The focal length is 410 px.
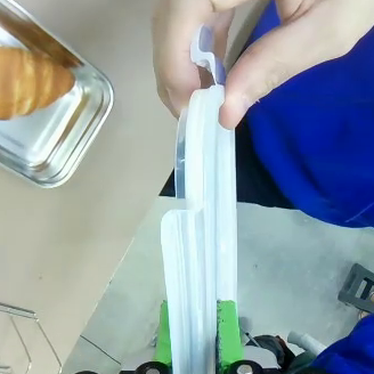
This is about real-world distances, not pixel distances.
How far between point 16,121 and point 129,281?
1382 mm

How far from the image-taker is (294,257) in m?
2.514

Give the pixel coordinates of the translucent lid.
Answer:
[205, 213]

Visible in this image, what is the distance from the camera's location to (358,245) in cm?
311.9

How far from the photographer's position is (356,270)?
10.083 feet

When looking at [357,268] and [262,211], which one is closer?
[262,211]

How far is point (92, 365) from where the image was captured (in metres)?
1.676

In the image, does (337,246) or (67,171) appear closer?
(67,171)

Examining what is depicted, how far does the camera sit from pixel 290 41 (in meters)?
0.171

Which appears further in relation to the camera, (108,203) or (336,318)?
(336,318)

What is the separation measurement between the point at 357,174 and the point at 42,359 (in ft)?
1.490

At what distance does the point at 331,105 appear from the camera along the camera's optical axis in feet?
1.479

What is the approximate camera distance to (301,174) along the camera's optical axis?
52.0cm

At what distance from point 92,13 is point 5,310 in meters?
0.354

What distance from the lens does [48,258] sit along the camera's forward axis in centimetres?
46.0

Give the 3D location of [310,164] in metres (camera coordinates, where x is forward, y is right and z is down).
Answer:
(0.495, 0.153, -0.028)

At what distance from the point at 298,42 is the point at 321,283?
116.47 inches

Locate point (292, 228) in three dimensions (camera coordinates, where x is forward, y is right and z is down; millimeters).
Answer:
(2413, 633, 247)
